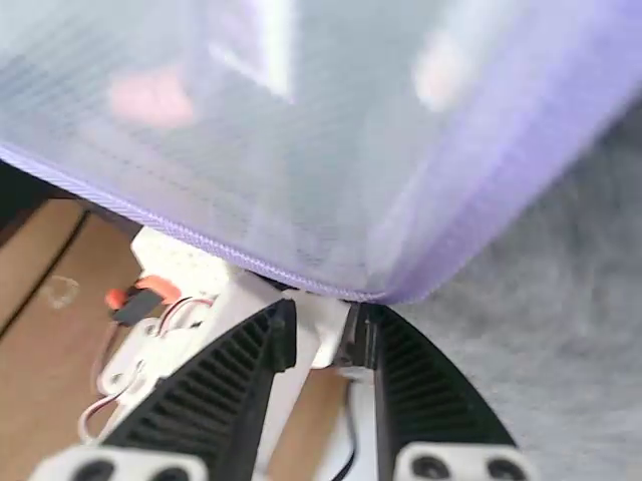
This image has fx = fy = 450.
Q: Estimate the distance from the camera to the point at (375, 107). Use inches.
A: about 4.5 in
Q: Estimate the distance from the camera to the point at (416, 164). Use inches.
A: about 4.6 in
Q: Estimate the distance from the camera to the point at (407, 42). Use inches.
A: about 4.0 in
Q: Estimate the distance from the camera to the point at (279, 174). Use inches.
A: about 5.1 in
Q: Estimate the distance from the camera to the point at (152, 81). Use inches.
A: about 4.8 in
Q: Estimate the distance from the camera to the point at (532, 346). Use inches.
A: about 6.3 in
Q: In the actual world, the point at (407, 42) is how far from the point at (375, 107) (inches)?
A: about 0.7 in
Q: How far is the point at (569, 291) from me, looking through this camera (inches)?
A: about 5.1 in
